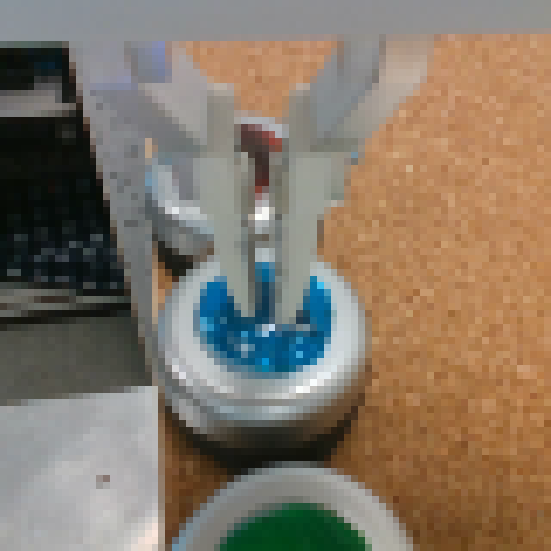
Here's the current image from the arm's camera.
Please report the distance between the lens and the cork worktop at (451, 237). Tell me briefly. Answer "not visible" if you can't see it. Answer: The camera is separated from the cork worktop at (451, 237) by 12.0 in.
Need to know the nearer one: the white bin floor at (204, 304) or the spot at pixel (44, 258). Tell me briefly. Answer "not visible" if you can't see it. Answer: not visible
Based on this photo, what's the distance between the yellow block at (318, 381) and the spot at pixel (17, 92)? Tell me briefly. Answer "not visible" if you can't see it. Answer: not visible
